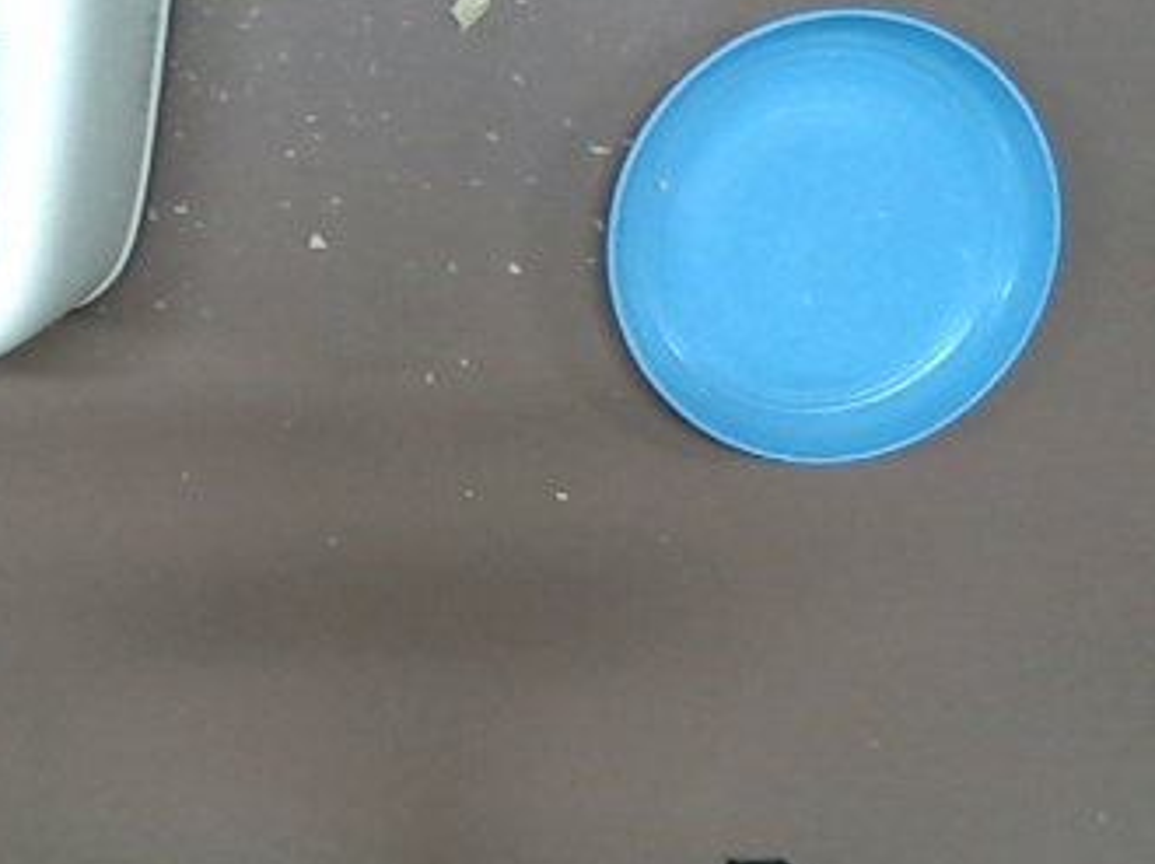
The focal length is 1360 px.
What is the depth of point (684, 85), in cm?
56.8
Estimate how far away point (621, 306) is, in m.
0.589
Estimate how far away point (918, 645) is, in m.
0.658
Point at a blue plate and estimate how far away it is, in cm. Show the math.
Position in the image: (834, 229)
Edge pixels: (610, 236), (1058, 236)
Size in pixels = 1058 - 610 = 448 px
Actual size ≈ 19.7 cm
Depth = focal length × actual size / size in pixels = 1360 × 19.7 / 448 = 59.8 cm
